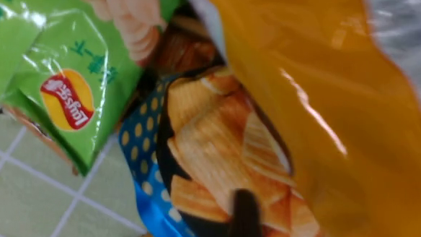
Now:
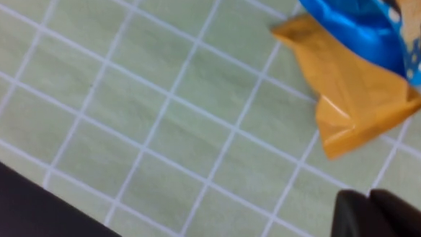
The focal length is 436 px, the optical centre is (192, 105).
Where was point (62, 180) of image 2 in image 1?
out of view
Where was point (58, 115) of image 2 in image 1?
out of view
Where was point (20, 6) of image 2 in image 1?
out of view
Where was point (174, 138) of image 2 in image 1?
out of view
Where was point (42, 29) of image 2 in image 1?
out of view
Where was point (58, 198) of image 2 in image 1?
out of view
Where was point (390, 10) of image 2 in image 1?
out of view
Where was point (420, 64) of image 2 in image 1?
out of view
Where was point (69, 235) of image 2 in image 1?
out of view
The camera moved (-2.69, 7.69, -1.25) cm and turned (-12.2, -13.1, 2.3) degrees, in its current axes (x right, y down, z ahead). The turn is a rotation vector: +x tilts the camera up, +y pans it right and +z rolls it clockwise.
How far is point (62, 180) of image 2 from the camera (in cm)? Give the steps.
Same point in image 1: out of view, so can't triangulate
Depth by eye ≈ 29.7 cm
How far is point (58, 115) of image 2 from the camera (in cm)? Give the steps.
Same point in image 1: out of view, so can't triangulate
Depth by eye ≈ 29.6 cm
